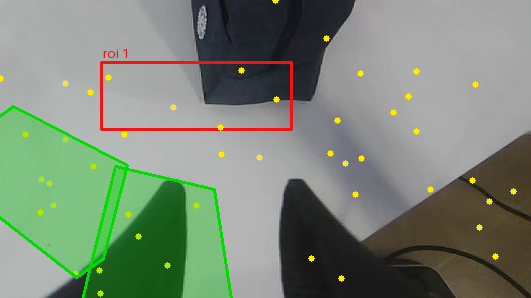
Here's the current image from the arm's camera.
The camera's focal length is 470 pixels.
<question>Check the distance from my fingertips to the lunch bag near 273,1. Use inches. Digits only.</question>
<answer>10.2</answer>
